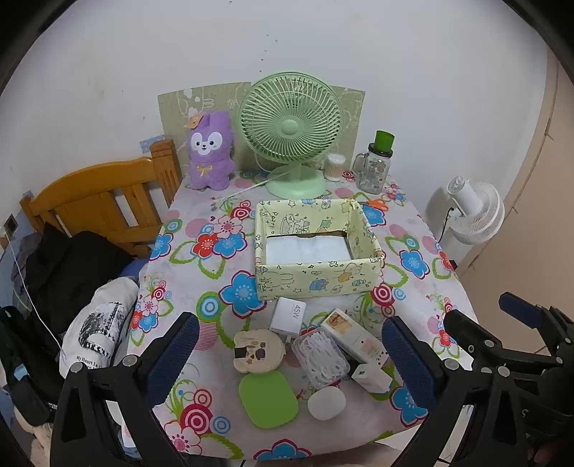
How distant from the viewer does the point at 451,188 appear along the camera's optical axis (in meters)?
0.650

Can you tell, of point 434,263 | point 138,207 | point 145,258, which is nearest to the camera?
point 434,263

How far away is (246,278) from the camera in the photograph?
0.397m

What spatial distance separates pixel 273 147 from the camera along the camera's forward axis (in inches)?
16.47

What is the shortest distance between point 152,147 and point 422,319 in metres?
0.784

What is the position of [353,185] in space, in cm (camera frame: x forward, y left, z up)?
(62.8, -19.3, 19.8)

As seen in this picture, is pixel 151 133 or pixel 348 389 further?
pixel 151 133

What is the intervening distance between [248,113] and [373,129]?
42.7 centimetres

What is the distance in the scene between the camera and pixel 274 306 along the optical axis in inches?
14.32

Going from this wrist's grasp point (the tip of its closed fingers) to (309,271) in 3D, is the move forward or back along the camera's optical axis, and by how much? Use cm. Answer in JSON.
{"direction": "forward", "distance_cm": 17.7}

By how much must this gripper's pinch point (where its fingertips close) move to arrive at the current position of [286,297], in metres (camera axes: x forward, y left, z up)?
(0.231, 0.005, -0.044)

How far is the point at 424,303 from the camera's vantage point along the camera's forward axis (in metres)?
0.374

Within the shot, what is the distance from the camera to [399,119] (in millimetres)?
558

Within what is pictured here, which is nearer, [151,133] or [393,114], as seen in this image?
[151,133]

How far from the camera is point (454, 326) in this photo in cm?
11.1

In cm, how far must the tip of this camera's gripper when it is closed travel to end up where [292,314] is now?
20.9

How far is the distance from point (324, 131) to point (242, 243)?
0.284 m

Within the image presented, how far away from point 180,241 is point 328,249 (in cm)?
32.1

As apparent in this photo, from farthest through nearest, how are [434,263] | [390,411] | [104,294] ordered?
[104,294] → [434,263] → [390,411]

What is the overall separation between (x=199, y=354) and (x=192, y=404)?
3.32 inches

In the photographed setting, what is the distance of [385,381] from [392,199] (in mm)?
518

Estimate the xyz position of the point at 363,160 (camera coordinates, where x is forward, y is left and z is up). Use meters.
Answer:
(0.564, -0.210, 0.258)

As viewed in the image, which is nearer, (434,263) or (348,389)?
(348,389)

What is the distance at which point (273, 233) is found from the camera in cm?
44.1

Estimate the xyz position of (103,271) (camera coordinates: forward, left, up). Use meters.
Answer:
(0.604, 0.697, -0.075)

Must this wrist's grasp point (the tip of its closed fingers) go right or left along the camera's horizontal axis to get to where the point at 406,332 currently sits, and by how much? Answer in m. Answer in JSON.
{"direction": "right", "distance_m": 0.054}

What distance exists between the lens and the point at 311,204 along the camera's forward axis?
0.405 m
